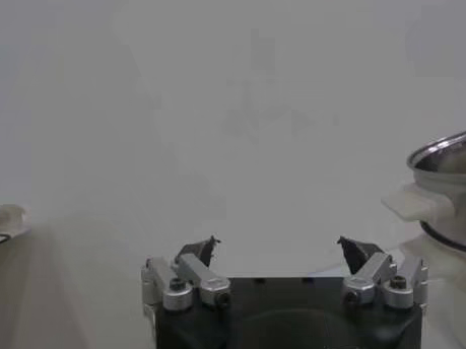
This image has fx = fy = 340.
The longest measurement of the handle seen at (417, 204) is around 7.2 cm.
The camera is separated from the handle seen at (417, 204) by 32.7 cm.
